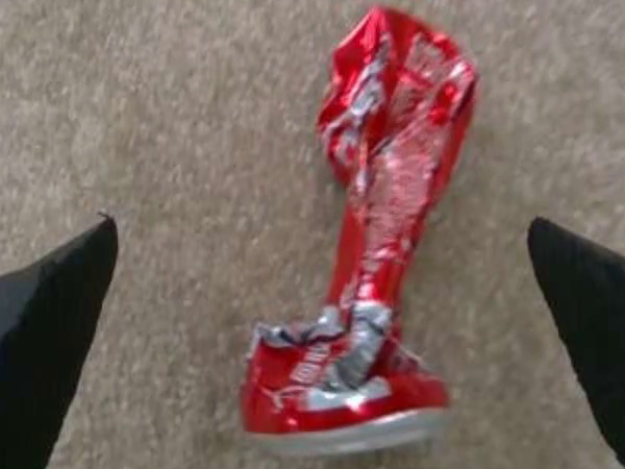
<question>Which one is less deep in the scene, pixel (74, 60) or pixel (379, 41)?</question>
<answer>It looks like pixel (379, 41) is nearer.</answer>
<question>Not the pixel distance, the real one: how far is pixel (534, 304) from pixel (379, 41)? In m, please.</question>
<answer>I get 0.083 m.</answer>
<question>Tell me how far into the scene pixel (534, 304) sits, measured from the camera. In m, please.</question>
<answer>Estimated at 0.168 m.</answer>
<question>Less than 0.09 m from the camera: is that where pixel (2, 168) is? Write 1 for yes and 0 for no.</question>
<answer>0</answer>
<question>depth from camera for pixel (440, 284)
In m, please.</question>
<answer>The depth is 0.169 m.</answer>
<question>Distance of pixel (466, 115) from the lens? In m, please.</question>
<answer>Somewhere near 0.157 m.</answer>
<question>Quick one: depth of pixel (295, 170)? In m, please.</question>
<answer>I'd say 0.179 m.</answer>
